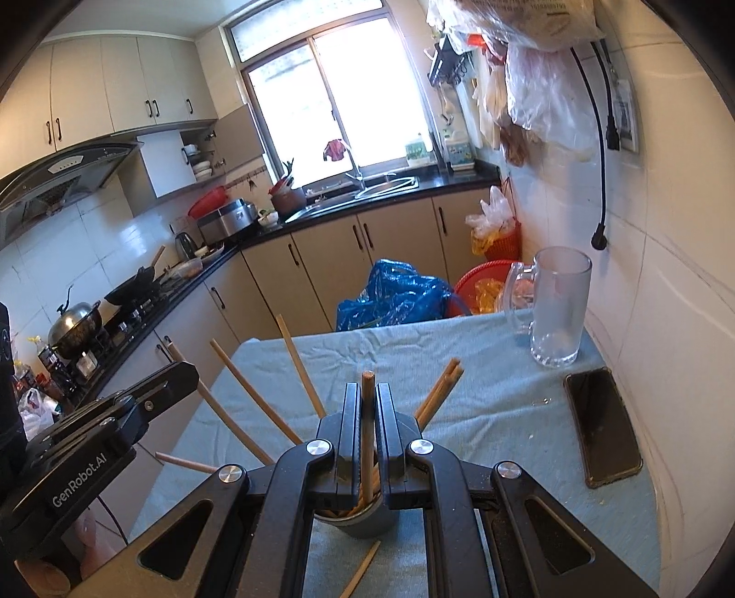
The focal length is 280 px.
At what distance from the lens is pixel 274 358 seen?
54.3 centimetres

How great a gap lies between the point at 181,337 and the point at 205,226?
738 millimetres

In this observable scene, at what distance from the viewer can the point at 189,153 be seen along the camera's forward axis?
1.361 m

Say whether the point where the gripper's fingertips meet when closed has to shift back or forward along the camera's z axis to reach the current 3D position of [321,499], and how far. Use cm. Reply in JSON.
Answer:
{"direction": "back", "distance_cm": 6.5}

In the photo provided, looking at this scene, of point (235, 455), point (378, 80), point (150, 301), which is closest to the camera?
point (235, 455)

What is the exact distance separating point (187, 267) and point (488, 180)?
1.526 metres

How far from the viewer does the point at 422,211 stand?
1221 mm

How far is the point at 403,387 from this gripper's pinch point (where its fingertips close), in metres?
0.279

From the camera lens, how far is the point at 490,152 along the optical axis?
1.061 metres

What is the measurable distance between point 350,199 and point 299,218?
0.293 metres

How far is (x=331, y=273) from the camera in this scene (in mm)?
1492

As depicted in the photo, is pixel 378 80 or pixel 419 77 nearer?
pixel 419 77

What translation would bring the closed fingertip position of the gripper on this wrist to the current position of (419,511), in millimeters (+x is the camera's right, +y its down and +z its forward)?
(59, 166, 112)

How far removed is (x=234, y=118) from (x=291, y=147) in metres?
0.500

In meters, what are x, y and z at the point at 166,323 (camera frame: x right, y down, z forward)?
(-0.819, 0.022, 0.979)

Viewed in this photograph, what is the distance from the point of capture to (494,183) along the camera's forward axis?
1069 mm

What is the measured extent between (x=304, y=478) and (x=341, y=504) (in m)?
0.013

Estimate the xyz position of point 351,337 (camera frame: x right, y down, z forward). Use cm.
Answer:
(-2.1, 3.7, 52.8)

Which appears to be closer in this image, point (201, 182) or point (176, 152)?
point (176, 152)

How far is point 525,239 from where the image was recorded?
0.933m

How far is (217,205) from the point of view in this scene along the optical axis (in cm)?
166.7

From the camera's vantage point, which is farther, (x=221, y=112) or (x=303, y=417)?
(x=221, y=112)

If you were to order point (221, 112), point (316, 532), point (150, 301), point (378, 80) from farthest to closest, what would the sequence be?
1. point (221, 112)
2. point (378, 80)
3. point (150, 301)
4. point (316, 532)

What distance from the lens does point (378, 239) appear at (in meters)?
1.341

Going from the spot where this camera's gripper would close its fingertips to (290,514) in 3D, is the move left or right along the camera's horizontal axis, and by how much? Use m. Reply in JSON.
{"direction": "left", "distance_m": 0.018}

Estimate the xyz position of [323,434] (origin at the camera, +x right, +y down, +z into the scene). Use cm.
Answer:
(-1.3, 3.8, 8.7)

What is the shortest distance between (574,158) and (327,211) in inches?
46.63
